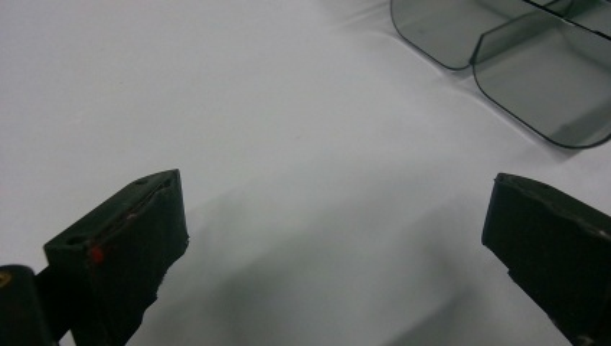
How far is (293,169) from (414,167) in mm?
52

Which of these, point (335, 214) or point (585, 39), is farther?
point (585, 39)

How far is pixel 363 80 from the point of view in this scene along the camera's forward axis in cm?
16.6

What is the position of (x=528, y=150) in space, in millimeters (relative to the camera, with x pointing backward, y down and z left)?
(-132, -10, -94)

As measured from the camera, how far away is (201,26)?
0.692 ft

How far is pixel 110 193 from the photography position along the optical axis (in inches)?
5.54

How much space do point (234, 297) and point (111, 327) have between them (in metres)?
0.054

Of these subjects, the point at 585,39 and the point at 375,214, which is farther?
the point at 585,39

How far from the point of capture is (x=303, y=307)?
10.7 cm

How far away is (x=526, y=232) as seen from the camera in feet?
0.250

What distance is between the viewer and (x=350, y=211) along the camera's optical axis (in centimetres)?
12.5

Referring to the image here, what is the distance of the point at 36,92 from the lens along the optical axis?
18.8cm

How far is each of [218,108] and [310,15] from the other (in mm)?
95

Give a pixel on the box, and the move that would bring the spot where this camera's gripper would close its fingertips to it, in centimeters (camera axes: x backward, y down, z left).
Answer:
[538,80], offset (-3.8, -5.3, -10.4)

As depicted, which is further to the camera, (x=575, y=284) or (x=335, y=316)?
(x=335, y=316)

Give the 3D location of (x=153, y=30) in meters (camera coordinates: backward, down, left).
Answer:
(-0.214, -0.098, 0.105)

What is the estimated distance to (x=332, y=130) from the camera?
149 millimetres

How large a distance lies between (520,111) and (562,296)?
0.101m
